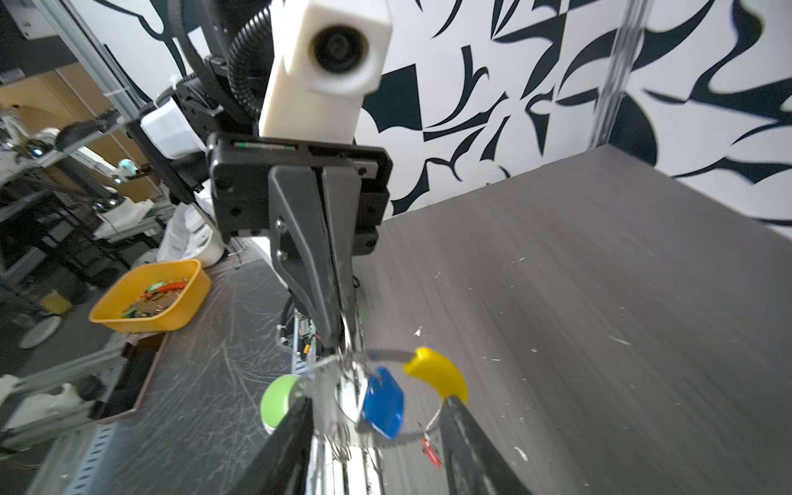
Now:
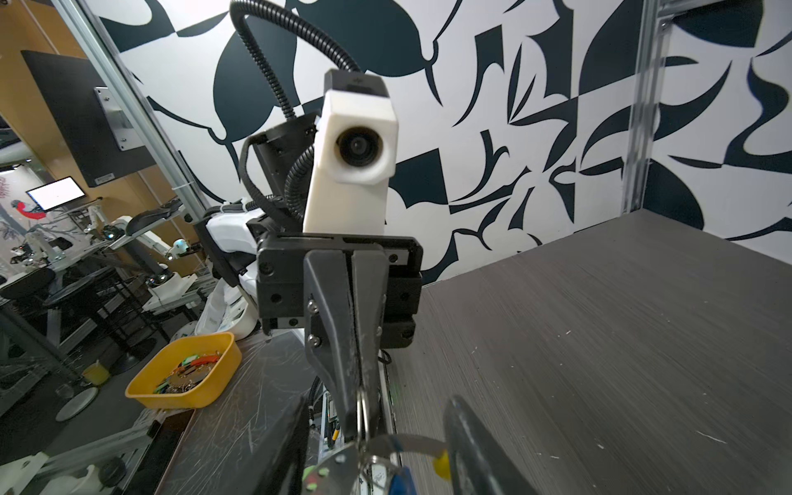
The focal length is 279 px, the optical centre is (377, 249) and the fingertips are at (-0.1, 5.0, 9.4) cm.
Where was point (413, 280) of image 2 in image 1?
[380, 195]
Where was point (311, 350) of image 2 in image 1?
[281, 265]
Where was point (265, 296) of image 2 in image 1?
[223, 211]
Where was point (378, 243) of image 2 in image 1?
[347, 155]
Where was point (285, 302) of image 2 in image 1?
[246, 216]
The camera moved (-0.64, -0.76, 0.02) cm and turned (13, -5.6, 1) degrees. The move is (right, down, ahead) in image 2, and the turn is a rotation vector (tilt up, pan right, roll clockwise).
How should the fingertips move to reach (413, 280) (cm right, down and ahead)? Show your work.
Same point in image 1: (380, 195)
Lens distortion: small, but non-square pixels can throw off triangulation
Depth by eye ≈ 18.6 cm
Right of the camera ≈ 2.4 cm
Down from the camera ≈ 1.9 cm
From the fingertips = (right, down, depth) - fingertips = (2.4, 1.9, 18.6) - (-0.1, 5.0, 9.4) = (2.5, -3.1, 9.2) cm
Between the fingers? no
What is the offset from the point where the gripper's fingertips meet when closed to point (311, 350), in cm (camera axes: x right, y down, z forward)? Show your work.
Same point in image 1: (281, 265)
Lens distortion: small, but non-square pixels can throw off triangulation
Depth by eye ≈ 15.6 cm
Right of the camera ≈ -3.7 cm
Down from the camera ≈ 5.3 cm
From the fingertips = (right, down, depth) - fingertips = (-3.7, 5.3, 15.6) - (-0.1, 5.0, 9.4) = (-3.6, 0.3, 6.2) cm
Between the fingers? no
